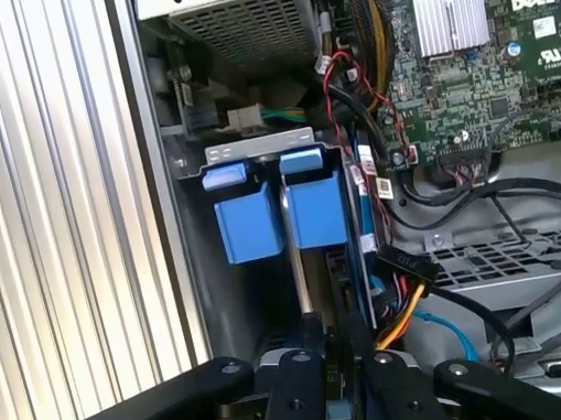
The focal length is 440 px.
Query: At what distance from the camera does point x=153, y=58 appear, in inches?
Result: 7.3 inches
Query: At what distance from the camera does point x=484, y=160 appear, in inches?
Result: 11.2 inches
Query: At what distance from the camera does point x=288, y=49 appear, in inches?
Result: 9.6 inches
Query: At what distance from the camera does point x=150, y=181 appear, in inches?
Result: 6.8 inches
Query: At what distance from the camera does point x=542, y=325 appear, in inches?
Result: 8.7 inches
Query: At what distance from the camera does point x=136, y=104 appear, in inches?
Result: 6.6 inches
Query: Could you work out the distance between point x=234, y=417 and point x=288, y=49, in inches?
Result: 7.9 inches
